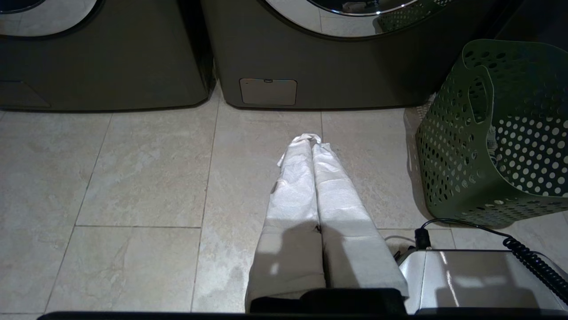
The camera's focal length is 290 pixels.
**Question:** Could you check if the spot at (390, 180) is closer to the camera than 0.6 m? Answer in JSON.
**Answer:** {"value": false}

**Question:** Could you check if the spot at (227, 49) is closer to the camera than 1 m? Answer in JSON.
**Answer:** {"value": true}

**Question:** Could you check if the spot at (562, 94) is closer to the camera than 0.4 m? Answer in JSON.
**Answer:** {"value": false}

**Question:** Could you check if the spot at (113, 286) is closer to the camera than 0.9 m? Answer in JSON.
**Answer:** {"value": true}

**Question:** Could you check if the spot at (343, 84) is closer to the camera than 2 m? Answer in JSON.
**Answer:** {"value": true}

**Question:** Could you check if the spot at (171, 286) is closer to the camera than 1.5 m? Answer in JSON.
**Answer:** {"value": true}

